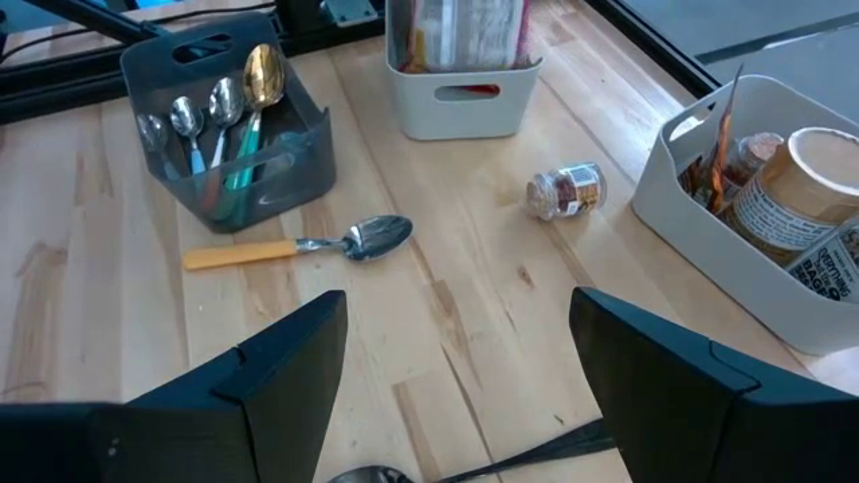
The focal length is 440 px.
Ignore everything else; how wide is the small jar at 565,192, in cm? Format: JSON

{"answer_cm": 3.9}

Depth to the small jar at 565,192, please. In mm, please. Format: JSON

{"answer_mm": 353}

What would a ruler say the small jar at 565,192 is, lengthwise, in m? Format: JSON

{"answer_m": 0.064}

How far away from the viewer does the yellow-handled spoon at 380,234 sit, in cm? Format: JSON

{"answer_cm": 35.4}

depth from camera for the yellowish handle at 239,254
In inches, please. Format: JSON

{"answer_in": 14.1}

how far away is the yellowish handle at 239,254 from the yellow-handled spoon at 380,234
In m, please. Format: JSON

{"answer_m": 0.117}

